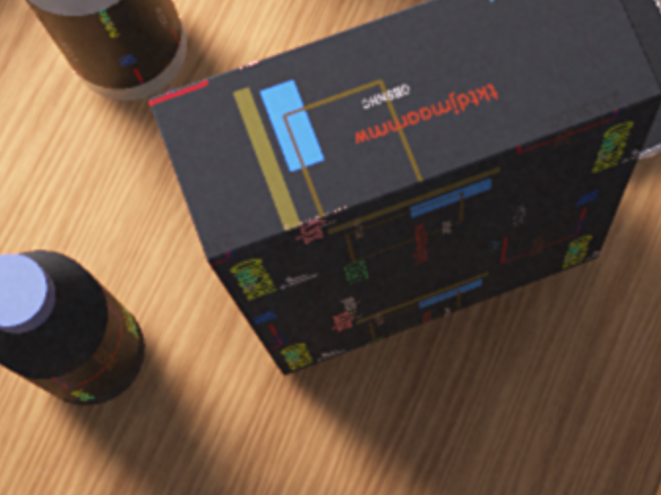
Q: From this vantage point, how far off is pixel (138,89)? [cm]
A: 68.9
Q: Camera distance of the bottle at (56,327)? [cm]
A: 56.4
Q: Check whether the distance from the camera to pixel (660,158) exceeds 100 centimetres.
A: nope
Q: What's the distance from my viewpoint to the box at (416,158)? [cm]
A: 45.4
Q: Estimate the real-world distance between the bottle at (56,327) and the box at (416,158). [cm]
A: 19.1
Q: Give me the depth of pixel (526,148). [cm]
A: 45.6
